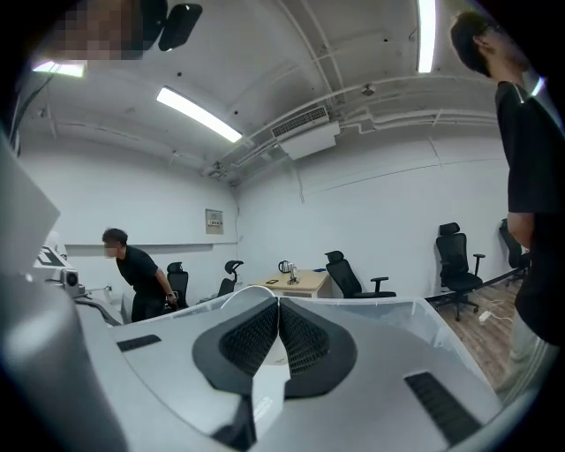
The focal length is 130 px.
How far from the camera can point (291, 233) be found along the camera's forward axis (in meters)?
2.596

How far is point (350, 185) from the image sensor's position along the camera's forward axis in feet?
6.886

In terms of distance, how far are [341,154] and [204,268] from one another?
3524 mm

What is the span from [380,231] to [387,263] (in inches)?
20.48

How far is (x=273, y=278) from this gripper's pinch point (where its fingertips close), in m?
2.059

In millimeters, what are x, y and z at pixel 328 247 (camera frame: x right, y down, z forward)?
(832, 308, 2238)

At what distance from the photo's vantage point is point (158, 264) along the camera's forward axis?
5.733ft

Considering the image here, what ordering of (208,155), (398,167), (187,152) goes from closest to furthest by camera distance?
1. (398,167)
2. (187,152)
3. (208,155)

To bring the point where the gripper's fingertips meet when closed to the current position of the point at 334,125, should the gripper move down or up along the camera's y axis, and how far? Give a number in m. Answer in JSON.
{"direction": "up", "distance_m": 1.611}

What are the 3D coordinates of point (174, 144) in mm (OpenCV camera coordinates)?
(-1871, -1506, 1730)

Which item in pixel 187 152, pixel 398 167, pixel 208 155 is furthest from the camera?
pixel 208 155

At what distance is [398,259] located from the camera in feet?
5.415

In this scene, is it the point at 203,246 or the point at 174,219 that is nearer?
the point at 174,219

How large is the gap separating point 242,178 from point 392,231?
3.414 metres

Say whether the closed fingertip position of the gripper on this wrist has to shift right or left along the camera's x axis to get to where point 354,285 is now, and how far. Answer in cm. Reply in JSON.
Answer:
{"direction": "right", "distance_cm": 99.6}

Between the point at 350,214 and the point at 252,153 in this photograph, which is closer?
the point at 350,214

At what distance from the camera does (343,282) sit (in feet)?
5.153

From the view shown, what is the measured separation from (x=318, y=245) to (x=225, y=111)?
279.1cm

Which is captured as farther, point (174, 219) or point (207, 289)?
point (207, 289)

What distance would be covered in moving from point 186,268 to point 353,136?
404.9cm

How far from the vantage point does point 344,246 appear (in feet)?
6.921

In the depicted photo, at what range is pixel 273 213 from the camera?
283.0 cm

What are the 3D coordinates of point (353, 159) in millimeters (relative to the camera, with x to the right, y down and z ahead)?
(1306, -1275, 2070)

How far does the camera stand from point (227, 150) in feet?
7.936

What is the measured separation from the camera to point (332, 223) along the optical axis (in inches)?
88.03

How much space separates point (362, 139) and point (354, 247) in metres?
1.986

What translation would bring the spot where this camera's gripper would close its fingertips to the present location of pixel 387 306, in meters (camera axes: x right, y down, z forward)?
(0.278, 0.143, 0.153)
